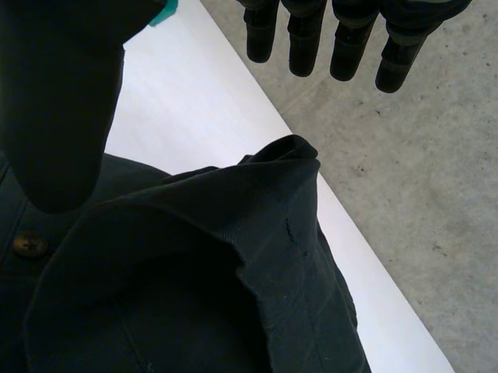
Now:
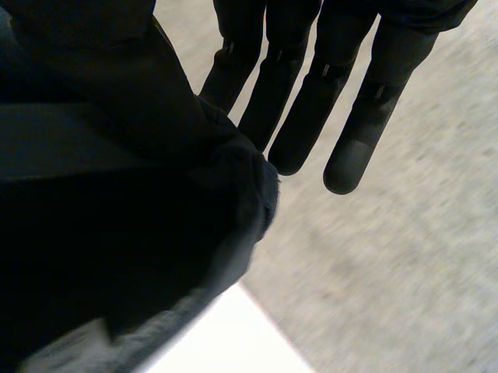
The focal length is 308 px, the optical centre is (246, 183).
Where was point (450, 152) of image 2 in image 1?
out of view
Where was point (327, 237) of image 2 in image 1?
[446, 198]
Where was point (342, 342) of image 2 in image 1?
[444, 288]
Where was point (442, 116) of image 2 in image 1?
out of view
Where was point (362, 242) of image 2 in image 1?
[483, 207]
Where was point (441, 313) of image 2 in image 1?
out of view
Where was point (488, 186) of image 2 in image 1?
out of view
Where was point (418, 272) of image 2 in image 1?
out of view
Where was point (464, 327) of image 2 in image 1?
out of view
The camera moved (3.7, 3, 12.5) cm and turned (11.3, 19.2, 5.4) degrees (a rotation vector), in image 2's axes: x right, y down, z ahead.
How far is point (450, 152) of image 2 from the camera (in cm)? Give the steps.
Same point in image 1: out of view, so can't triangulate
Depth by eye: about 47.2 cm
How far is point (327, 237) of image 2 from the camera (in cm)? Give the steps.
Same point in image 1: (446, 198)
Lens distortion: small
With the camera's turn undone = (446, 198) rotated by (-11.3, -19.2, -5.4) degrees = (327, 242)
Disparity in y = 242 - 237 = 5 px, too small to triangulate
Depth by eye: about 51.1 cm
